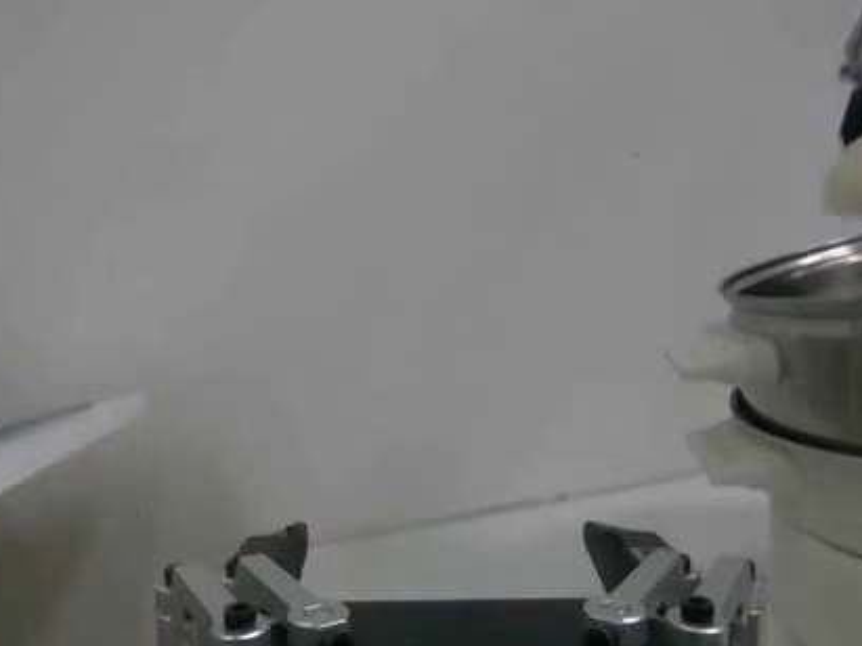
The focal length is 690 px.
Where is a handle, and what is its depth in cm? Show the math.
Position in the image: (728, 357)
Opposite edges: (667, 353), (777, 353)
Size in pixels = 777 - 667 = 110 px
Physical size ≈ 5.8 cm
Distance from the camera = focal length × physical size / size in pixels = 690 × 5.8 / 110 = 36.4 cm
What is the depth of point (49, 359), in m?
0.756
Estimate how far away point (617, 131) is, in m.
0.654
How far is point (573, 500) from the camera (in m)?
0.709
